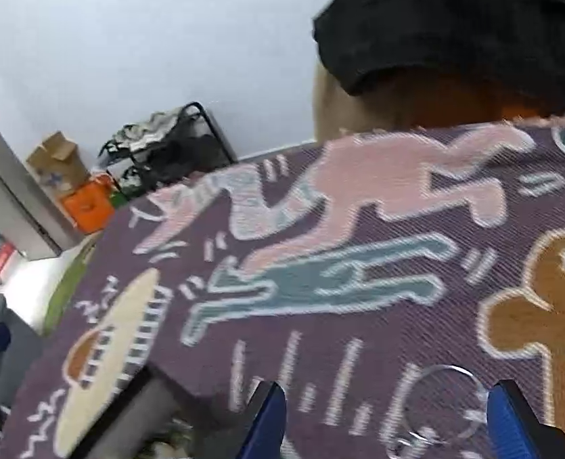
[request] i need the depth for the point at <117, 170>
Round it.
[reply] Roughly 7 feet.
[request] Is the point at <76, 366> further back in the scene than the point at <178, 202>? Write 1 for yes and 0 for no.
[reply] 0
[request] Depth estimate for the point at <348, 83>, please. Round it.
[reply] Roughly 2 feet.
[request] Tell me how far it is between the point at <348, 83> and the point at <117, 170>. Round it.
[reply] Roughly 6 feet.
